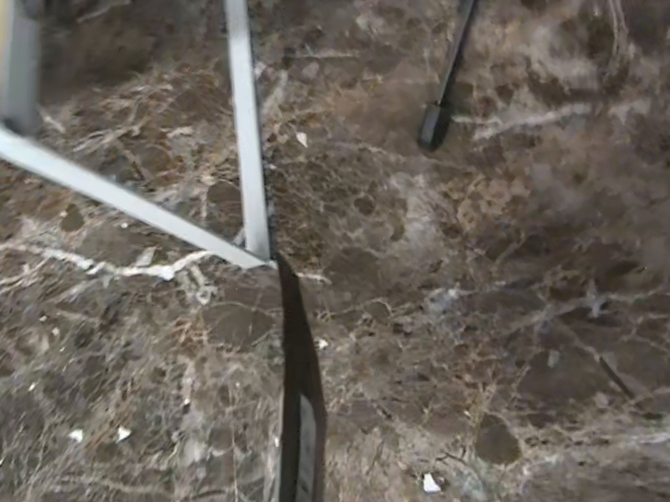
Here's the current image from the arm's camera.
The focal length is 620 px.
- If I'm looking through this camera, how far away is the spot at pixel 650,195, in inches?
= 10.2
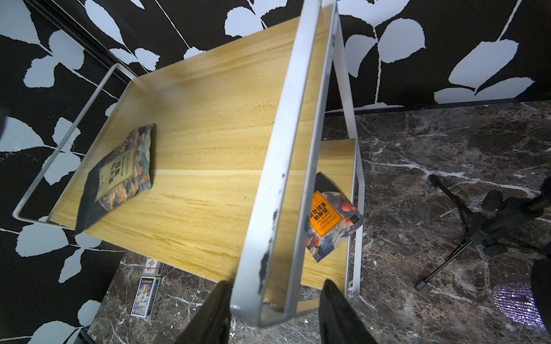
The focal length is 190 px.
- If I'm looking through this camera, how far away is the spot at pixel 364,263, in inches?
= 14.1
